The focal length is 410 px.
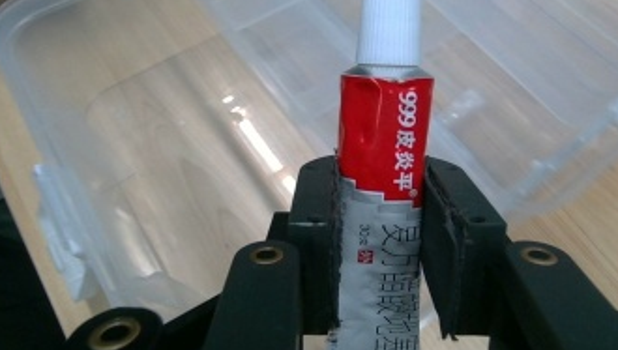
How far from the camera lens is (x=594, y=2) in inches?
16.05

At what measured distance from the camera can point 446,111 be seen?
35.7cm

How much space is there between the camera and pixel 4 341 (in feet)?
1.002

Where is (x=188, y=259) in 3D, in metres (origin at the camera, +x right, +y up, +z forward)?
(-0.089, -0.062, 0.311)

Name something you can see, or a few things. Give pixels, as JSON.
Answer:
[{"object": "clear box", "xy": [178, 137]}]

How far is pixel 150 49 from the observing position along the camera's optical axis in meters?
0.399

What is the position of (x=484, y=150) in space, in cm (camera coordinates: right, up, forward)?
(15.1, 2.1, 33.9)

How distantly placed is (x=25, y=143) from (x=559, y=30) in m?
0.509

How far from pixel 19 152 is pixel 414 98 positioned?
374 millimetres

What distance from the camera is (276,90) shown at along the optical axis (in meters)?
0.373

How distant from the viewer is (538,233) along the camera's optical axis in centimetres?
30.8

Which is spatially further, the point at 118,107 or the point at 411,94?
the point at 118,107

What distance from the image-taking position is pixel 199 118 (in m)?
0.363

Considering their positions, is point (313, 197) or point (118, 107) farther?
point (118, 107)

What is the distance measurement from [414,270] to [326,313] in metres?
0.028

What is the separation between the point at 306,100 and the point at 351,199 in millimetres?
281

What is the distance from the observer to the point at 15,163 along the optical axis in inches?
13.80

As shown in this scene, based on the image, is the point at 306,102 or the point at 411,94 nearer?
the point at 411,94
